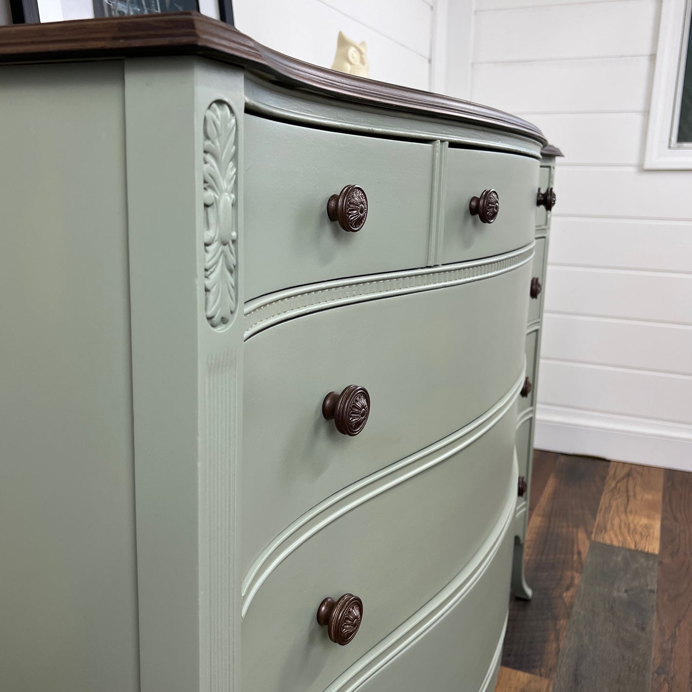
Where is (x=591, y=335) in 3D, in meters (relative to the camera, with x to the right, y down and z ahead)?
(0.93, -0.04, 2.61)

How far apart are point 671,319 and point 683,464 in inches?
21.2

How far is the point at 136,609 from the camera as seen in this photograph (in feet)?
1.68

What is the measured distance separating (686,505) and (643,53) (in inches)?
60.3

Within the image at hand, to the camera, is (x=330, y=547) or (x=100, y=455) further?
(x=330, y=547)

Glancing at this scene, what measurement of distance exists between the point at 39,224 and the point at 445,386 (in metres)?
0.53

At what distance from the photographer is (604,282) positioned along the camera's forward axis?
8.41 ft

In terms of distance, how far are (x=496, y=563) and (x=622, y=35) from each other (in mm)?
1994

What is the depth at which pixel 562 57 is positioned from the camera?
246 centimetres

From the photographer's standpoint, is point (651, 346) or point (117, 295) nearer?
point (117, 295)

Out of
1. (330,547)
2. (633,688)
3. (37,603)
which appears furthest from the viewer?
(633,688)

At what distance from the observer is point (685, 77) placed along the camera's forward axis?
237cm

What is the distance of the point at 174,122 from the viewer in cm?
42

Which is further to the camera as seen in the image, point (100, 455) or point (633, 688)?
point (633, 688)

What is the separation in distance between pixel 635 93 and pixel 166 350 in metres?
2.41

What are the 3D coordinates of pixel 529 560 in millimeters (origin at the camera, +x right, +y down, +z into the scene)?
(511, 597, 1924)

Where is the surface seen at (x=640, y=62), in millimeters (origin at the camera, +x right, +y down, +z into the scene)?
(1014, -978, 2376)

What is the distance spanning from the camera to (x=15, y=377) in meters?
0.52

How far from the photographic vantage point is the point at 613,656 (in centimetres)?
151

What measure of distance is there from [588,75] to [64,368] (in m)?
2.42

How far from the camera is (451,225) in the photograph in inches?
32.3

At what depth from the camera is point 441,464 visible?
35.1 inches

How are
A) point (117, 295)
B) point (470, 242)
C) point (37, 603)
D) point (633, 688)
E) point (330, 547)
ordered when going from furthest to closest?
point (633, 688), point (470, 242), point (330, 547), point (37, 603), point (117, 295)
